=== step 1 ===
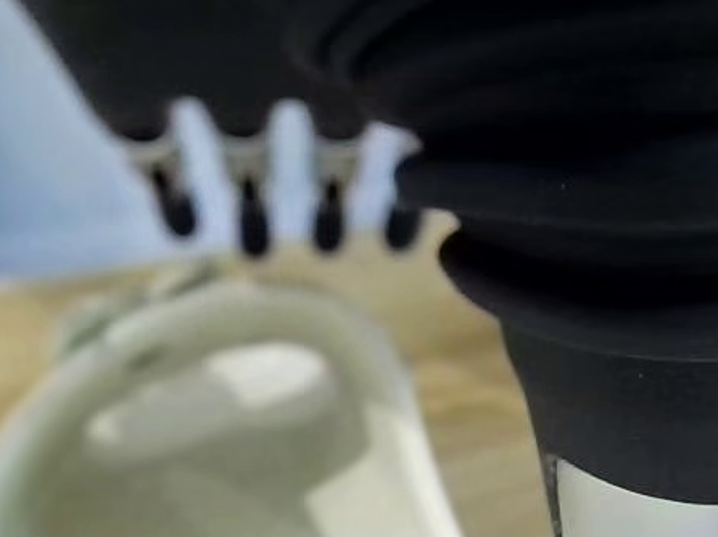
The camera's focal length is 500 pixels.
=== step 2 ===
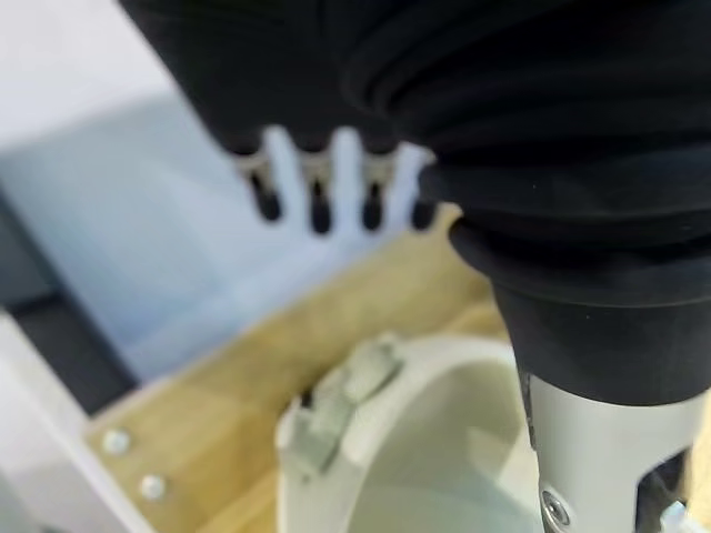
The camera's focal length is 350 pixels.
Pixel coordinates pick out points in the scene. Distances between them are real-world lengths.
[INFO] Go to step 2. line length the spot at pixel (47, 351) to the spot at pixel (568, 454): 324 mm
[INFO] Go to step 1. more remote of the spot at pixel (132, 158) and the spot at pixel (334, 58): the spot at pixel (132, 158)
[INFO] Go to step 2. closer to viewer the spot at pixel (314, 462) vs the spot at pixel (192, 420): the spot at pixel (314, 462)
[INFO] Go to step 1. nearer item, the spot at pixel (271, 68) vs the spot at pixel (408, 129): the spot at pixel (408, 129)
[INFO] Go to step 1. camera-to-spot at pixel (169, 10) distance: 85 mm
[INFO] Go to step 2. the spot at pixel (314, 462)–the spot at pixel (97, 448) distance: 151 mm
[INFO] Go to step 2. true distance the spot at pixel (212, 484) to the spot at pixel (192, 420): 55 mm
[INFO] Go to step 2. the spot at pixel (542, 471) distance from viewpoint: 107 mm
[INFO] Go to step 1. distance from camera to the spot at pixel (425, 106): 72 mm
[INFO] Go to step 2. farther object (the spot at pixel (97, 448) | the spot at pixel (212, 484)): the spot at pixel (212, 484)
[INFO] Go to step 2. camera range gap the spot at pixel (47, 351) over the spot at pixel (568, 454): 156 mm
